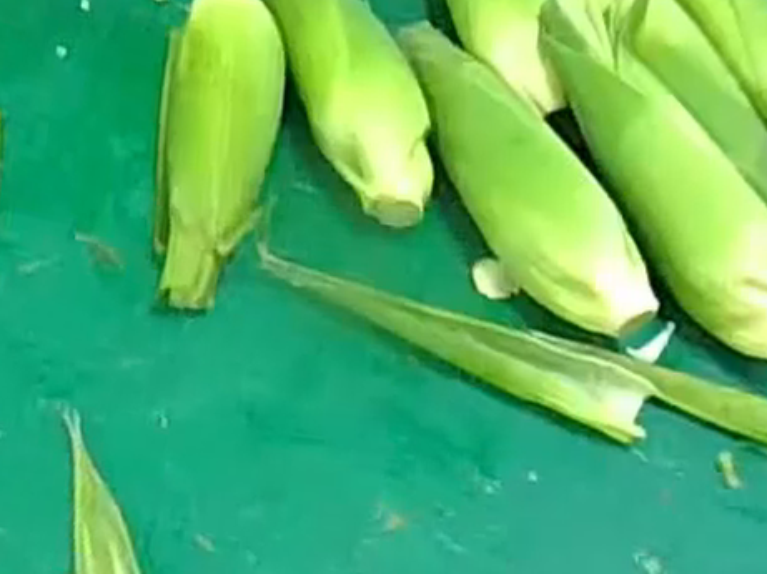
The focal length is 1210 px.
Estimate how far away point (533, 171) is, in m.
0.662
